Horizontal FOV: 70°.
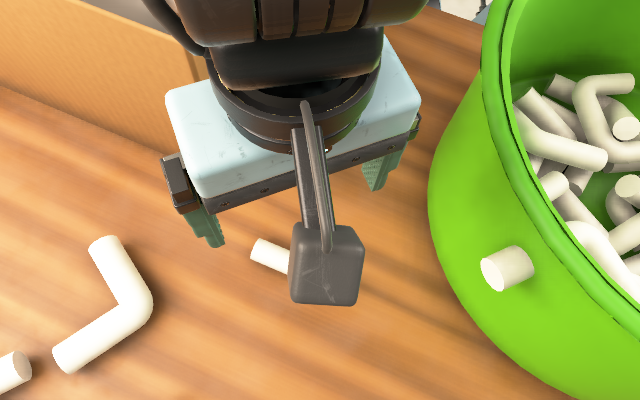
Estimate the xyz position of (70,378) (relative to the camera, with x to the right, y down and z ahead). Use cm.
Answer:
(-23.4, 16.8, 42.9)

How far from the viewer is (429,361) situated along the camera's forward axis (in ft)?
1.48

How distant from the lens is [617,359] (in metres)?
0.31

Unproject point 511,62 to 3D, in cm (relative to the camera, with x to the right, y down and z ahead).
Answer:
(21.6, -15.5, 51.6)

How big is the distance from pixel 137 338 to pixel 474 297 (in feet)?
1.07

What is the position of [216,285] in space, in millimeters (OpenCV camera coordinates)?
(-106, 88, 470)

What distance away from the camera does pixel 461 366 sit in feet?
1.48

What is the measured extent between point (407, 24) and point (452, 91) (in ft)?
0.39

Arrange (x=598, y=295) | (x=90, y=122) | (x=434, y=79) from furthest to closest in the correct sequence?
1. (x=434, y=79)
2. (x=90, y=122)
3. (x=598, y=295)

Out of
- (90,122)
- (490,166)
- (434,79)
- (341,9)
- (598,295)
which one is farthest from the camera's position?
(434,79)

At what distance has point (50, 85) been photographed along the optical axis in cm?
48.0

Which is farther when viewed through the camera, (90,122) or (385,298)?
(90,122)

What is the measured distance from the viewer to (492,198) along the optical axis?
344 mm

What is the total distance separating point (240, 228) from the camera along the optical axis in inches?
19.49

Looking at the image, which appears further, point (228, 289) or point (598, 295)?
point (228, 289)

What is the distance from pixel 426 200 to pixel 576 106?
0.20 metres

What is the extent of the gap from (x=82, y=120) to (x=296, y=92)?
1.402 ft

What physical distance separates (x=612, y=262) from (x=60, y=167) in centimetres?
53.9

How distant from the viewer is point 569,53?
54.5cm

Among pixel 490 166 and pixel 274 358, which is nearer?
pixel 490 166

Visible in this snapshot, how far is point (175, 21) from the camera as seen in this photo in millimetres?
149

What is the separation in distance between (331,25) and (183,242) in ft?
1.30

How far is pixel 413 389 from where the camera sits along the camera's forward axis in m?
0.44
